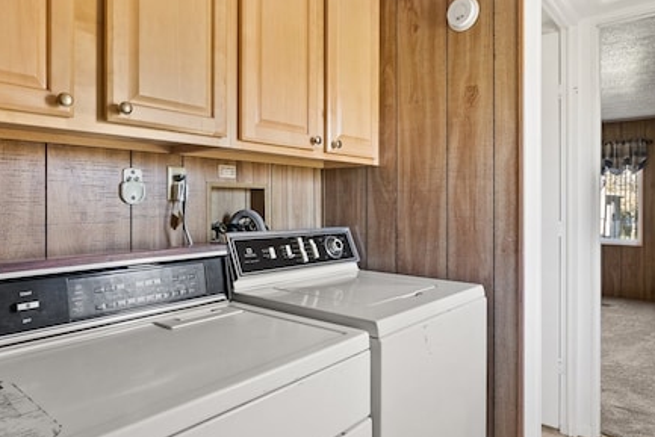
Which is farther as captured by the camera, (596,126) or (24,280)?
(596,126)

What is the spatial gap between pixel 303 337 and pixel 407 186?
3.23ft

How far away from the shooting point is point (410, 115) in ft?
6.18

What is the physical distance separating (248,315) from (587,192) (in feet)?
6.66

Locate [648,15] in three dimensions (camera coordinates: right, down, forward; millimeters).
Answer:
(1627, -1028, 2243)

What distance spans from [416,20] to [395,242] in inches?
36.2

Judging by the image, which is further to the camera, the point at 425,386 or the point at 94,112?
the point at 425,386

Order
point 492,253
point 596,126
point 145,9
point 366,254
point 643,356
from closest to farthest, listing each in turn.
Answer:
point 145,9
point 492,253
point 366,254
point 596,126
point 643,356

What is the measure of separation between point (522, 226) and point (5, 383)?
1.49m

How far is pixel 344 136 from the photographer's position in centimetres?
178

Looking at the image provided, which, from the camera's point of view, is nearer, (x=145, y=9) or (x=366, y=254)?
(x=145, y=9)

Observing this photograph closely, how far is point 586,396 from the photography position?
2.42m

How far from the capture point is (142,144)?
1417 mm

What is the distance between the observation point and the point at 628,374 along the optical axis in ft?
10.7

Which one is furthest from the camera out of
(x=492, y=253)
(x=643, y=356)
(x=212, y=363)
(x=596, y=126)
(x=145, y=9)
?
(x=643, y=356)

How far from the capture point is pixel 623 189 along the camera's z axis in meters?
5.93

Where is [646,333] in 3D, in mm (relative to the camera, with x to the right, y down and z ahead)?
(3002, 1077, 4266)

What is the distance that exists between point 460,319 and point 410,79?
98 centimetres

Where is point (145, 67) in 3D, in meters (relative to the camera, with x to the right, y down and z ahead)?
(-0.45, -0.38, 1.16)

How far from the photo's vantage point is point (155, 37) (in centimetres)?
118

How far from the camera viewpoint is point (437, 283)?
166 cm

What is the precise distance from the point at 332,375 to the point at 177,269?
608 mm

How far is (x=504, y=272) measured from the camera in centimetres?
165
